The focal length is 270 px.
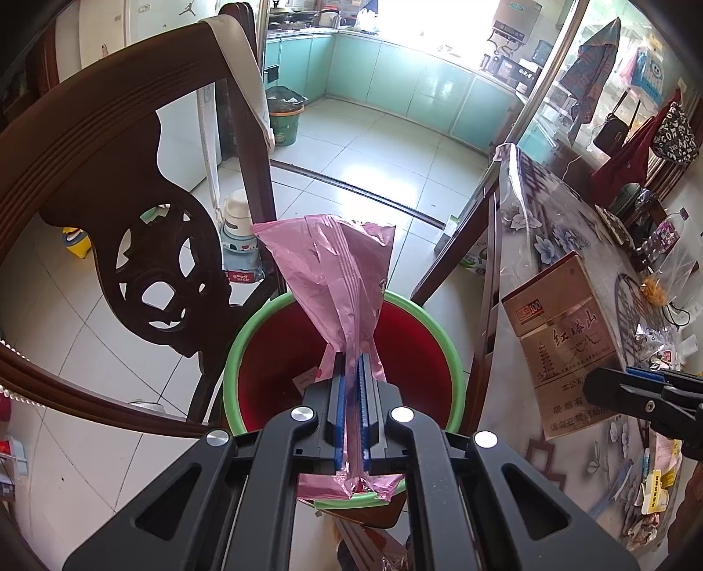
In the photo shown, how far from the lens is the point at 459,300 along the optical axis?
115.7 cm

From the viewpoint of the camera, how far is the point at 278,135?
146.5cm

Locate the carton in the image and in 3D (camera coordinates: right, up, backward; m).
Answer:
(567, 348), at (0.109, -0.027, -0.103)

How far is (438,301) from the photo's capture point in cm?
113.1

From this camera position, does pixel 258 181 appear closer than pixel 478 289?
Yes

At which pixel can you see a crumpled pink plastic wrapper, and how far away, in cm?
(338, 272), 11.2 cm

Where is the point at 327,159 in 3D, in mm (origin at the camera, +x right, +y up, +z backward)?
(-154, 850, -1526)

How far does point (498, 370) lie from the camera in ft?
0.750

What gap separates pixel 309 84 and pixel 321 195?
54.29 inches

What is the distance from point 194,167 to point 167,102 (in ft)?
4.253

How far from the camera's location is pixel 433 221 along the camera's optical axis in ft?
4.560

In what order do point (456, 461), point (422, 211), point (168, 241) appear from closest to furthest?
point (456, 461) → point (168, 241) → point (422, 211)

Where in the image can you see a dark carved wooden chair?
(145,245)

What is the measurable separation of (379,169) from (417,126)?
3.357ft

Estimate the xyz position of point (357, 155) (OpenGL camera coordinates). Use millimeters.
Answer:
(39, 926, -1610)

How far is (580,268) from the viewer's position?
9.8 cm

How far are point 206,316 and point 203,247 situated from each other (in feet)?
0.323

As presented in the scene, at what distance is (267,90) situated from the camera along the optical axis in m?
1.298

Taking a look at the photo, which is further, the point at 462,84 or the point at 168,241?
the point at 462,84

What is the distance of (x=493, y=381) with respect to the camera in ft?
0.737
